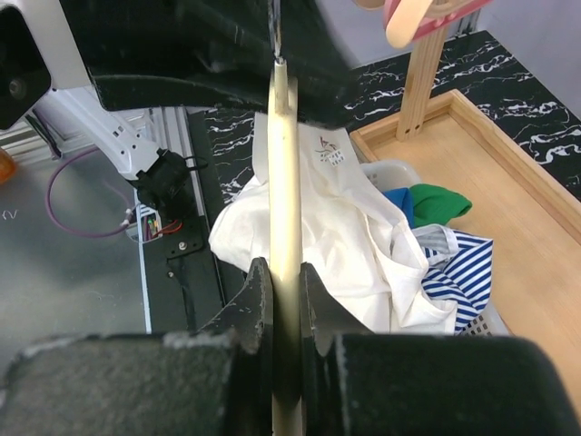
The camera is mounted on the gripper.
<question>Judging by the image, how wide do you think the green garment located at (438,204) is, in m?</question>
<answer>0.074 m</answer>
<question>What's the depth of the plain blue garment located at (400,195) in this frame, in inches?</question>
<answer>20.0 in</answer>
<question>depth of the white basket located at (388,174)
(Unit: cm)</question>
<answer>55.4 cm</answer>
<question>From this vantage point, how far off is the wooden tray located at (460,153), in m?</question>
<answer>0.663 m</answer>
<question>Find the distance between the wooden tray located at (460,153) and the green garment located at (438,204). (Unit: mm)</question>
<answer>233 mm</answer>
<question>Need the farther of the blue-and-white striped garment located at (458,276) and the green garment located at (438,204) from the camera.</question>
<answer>the green garment</answer>
